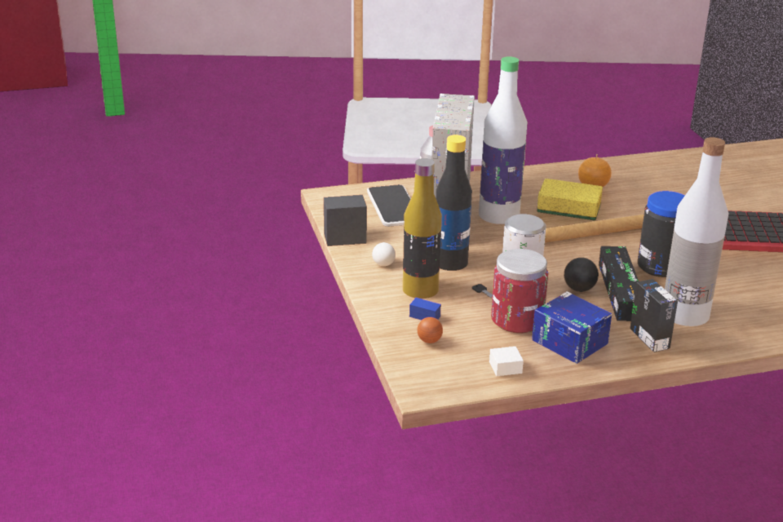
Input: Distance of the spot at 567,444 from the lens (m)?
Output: 2.85
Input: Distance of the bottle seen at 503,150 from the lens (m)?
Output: 2.04
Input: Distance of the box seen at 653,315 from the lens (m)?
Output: 1.75
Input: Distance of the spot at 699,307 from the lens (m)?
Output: 1.81
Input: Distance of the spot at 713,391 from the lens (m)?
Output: 3.05
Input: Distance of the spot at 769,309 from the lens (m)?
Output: 1.88
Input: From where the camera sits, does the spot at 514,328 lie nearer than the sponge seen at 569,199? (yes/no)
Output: yes
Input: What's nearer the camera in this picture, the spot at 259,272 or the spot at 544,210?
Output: spot at 544,210
